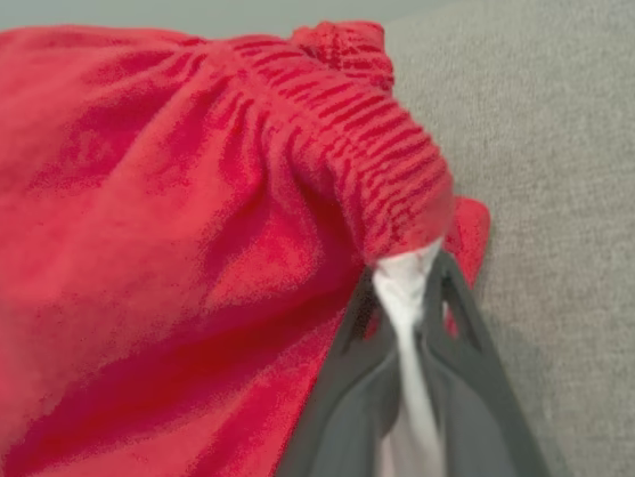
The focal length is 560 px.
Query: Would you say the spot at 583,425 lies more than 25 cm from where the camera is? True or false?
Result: false
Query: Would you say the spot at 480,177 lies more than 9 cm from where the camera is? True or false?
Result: true
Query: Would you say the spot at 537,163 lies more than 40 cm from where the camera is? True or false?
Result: false
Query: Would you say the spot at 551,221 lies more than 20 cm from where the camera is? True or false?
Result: false
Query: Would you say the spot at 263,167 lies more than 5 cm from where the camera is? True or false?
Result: true
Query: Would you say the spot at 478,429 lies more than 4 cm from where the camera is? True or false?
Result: true
